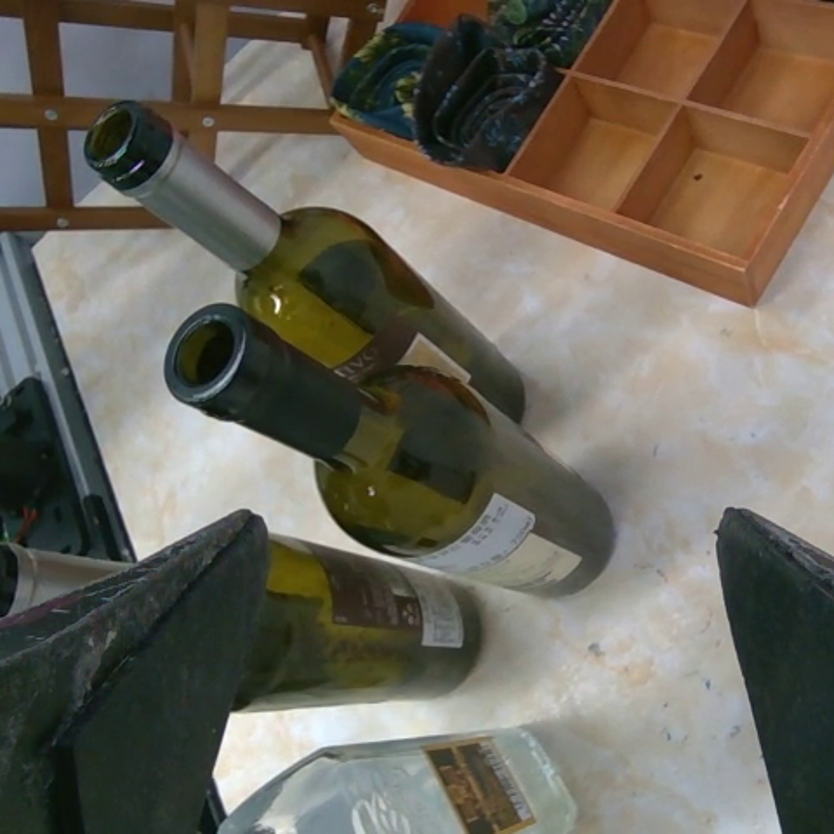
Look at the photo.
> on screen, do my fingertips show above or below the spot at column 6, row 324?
Below.
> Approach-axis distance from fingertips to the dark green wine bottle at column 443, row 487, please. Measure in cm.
~7.5 cm.
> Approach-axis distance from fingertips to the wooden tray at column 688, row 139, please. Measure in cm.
~36.4 cm.
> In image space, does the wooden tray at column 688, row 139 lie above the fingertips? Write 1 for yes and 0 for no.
1.
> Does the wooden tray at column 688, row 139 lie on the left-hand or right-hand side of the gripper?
Right.
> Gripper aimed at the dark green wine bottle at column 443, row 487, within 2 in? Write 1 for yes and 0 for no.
0
